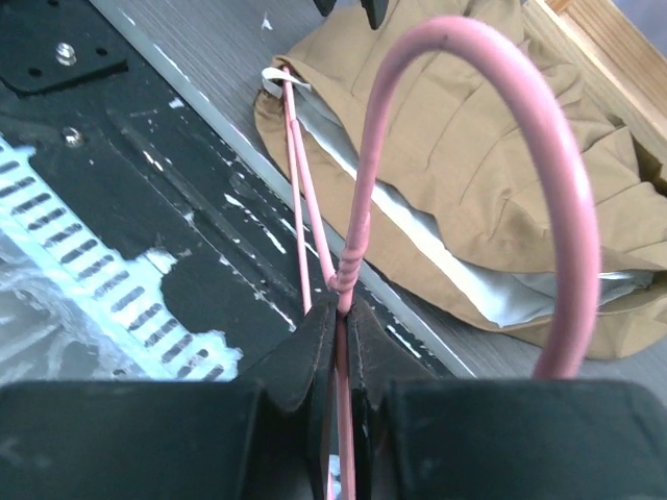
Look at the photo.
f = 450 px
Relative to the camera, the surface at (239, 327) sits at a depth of 23.7 cm.
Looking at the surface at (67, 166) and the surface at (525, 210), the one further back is the surface at (525, 210).
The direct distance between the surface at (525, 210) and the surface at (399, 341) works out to 16.9 cm.
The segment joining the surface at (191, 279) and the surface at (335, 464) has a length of 16.2 cm.
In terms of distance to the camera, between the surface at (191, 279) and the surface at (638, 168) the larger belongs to the surface at (638, 168).
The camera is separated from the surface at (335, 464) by 9.6 cm.
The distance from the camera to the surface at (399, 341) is 28.1 cm.
